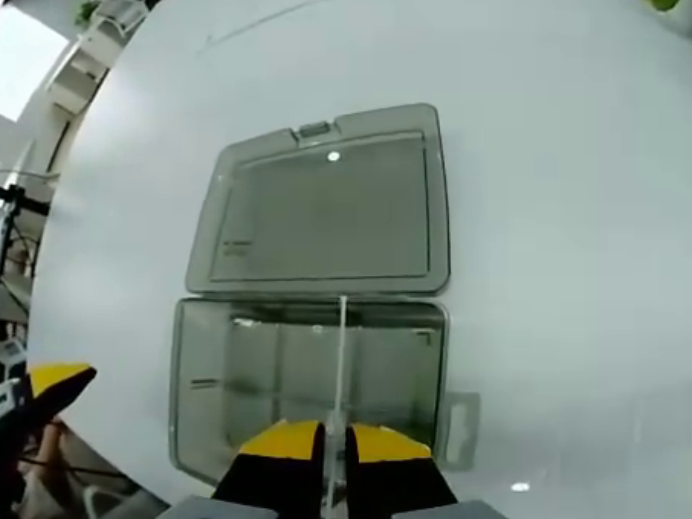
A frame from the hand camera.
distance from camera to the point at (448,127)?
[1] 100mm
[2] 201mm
[2] 201mm
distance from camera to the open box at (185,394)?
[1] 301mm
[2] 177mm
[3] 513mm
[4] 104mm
[2] 177mm
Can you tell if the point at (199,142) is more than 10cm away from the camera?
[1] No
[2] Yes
[2] Yes
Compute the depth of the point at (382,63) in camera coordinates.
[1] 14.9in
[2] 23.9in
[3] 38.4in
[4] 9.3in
[4] 9.3in
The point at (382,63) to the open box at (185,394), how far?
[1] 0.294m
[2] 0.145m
[1] 0.294m
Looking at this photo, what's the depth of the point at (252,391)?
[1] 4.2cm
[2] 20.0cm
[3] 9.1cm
[2] 20.0cm
